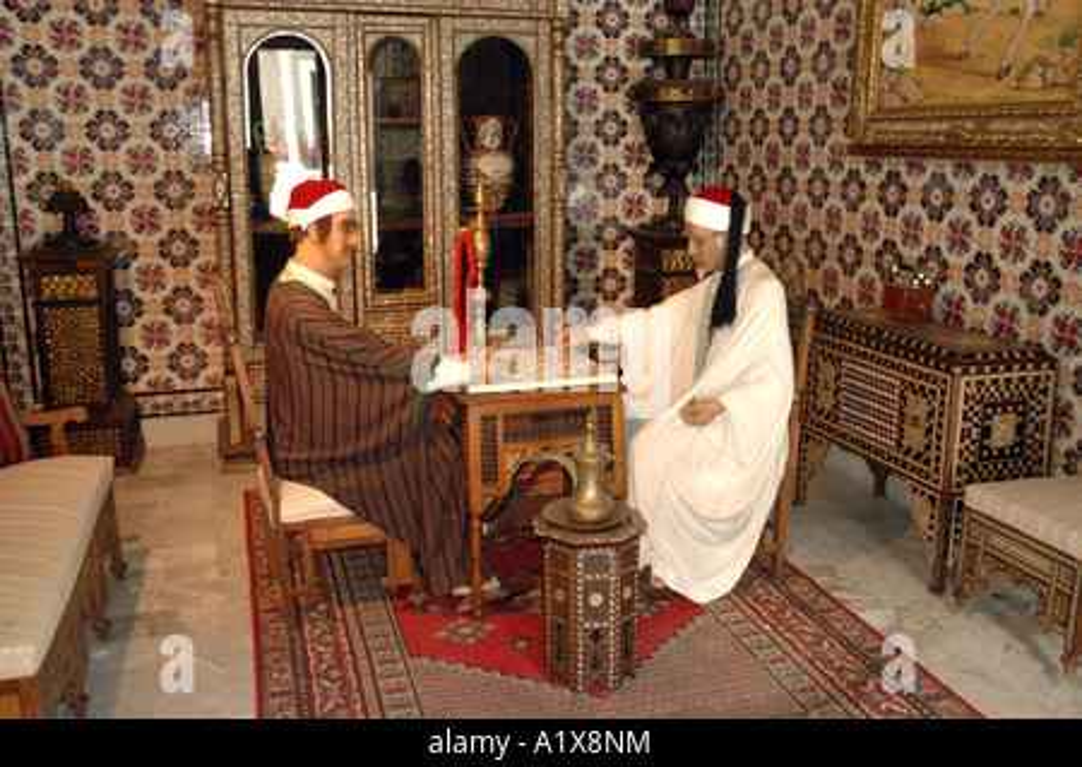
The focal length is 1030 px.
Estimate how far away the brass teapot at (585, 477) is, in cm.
302.9
